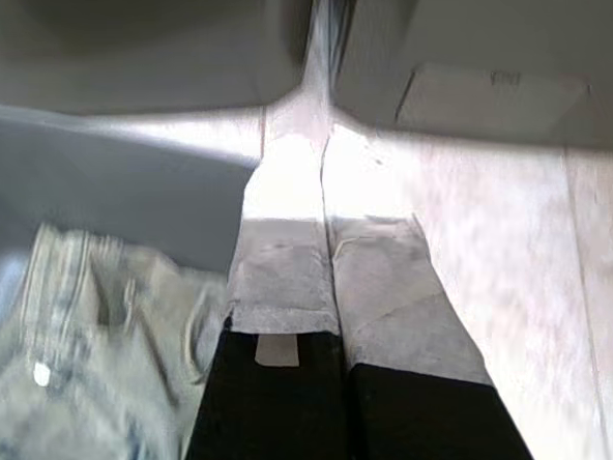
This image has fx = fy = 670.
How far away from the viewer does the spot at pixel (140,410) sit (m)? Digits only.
0.543
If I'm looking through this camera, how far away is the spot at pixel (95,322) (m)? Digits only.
0.522
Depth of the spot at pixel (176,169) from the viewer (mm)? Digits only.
426
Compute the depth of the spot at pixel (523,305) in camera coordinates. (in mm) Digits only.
689
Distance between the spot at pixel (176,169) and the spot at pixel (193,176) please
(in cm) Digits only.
1.2
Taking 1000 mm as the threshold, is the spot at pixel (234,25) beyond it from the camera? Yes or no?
No.
